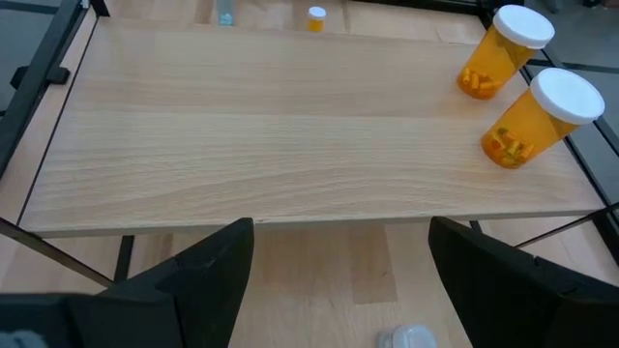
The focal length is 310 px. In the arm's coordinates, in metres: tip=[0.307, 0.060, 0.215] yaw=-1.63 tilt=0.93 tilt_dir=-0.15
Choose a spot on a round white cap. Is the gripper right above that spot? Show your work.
Round white cap: at (568, 97)
Going straight down, the gripper lands at: (292, 318)
Offset right in the picture: about 0.154 m
Offset up in the picture: about 0.102 m
Picture right, in the arm's axes = (cos(yaw), sin(yaw)) = (cos(-1.63), sin(-1.63)) = (-0.059, -0.998)
Picture up, in the arm's axes = (-sin(yaw), cos(yaw)) = (0.998, -0.059)
Move = offset right * picture right + offset up * picture up = 0.154 * (-0.059, -0.998) + 0.102 * (0.998, -0.059) = (0.093, -0.160) m
Target = tip + move = (0.307, 0.060) + (0.093, -0.160) = (0.400, -0.100) m
Length of the move = sqrt(0.093^2 + (-0.160)^2) = 0.185 m
Lined up (within 0.02 m)? 0.185 >= 0.02, so no
